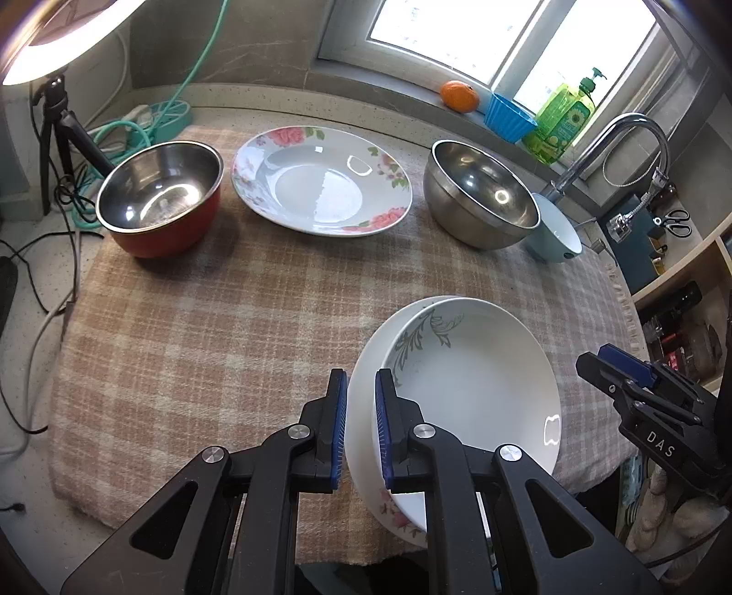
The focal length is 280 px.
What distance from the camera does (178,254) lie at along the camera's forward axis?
0.20 metres

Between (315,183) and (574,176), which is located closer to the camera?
(315,183)

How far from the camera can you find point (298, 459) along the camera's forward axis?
72 millimetres

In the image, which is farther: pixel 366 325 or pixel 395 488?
pixel 366 325

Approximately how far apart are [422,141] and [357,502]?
0.55m

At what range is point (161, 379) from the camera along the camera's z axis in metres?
0.16

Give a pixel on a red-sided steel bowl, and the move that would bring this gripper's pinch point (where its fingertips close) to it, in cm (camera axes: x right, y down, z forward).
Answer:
(160, 197), offset (-18.0, -13.1, 6.3)

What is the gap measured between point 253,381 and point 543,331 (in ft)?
1.04

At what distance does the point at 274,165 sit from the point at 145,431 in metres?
0.27

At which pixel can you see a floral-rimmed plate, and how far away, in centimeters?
(394, 515), 13.8 centimeters

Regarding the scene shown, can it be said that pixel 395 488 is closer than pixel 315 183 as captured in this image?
Yes

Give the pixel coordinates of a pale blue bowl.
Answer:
(556, 234)

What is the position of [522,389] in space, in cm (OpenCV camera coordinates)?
(14.8, 7.8, 21.9)

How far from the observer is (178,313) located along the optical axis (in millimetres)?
181

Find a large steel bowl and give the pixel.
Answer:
[483,202]

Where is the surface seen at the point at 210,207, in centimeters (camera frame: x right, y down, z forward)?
(-11.2, -7.2, 17.9)

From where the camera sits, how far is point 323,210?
0.26 m

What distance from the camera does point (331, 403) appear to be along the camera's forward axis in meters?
0.10

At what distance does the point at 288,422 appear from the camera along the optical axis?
17.3 cm

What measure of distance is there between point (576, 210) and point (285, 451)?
83.2 cm

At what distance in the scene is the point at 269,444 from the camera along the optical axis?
72 millimetres
